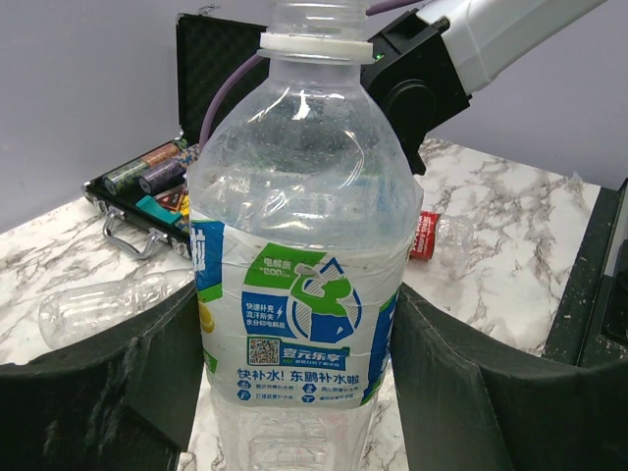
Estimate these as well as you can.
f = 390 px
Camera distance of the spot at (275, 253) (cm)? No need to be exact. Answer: Close to 10 cm.
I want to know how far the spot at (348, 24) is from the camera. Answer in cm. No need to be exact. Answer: That's 9 cm.
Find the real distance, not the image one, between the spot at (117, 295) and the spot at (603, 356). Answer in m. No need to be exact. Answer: Estimated: 0.53 m.
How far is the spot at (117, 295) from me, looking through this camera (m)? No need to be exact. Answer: It's about 0.40 m away.
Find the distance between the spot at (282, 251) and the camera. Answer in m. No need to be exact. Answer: Somewhere near 0.10 m.
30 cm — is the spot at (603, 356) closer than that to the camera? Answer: No
